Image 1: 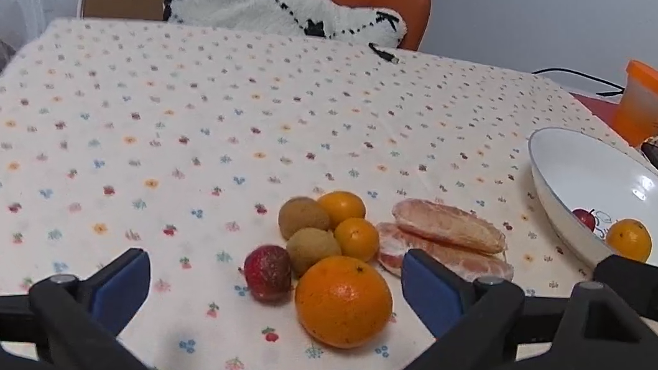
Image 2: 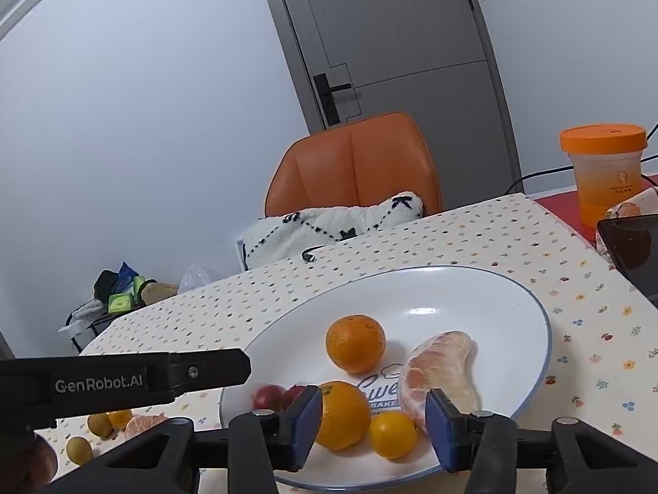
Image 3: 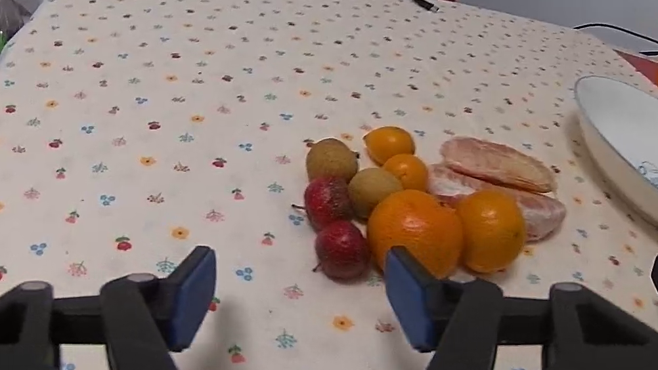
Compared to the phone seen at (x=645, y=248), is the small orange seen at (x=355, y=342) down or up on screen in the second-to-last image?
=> Down
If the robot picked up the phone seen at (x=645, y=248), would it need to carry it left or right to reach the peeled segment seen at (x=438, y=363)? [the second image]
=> Left
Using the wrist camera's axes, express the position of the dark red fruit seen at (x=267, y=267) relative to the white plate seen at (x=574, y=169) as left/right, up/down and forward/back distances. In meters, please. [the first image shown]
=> Left by 0.279m; down by 0.033m; back by 0.161m
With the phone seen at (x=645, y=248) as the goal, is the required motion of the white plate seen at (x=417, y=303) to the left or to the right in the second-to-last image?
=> Right
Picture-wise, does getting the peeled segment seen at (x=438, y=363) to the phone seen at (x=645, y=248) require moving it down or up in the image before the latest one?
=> Up
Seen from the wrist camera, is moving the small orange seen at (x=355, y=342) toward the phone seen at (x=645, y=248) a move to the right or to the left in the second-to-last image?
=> Right
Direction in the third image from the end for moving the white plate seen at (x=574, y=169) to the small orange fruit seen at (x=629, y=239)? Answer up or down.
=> Down
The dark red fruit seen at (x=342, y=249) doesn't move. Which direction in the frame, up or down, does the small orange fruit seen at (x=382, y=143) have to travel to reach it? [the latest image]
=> Down
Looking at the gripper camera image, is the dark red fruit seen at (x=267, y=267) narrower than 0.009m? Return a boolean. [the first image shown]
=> False
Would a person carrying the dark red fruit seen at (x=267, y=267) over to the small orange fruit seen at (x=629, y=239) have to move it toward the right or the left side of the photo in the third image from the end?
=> Right
